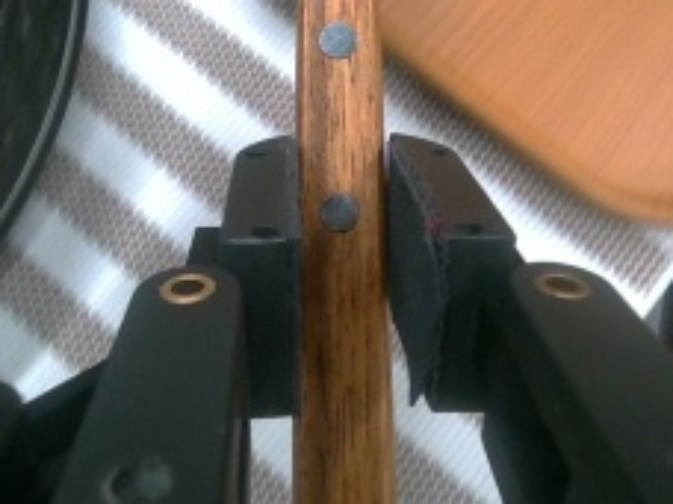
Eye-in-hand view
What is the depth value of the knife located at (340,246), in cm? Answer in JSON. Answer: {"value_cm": 10.4}
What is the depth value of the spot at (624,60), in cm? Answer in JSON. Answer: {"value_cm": 17.2}
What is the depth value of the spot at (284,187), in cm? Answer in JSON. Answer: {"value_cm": 9.6}
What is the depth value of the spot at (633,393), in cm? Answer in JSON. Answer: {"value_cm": 6.4}
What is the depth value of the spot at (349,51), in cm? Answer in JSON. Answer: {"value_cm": 11.7}
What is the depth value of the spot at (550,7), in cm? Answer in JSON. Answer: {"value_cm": 17.3}
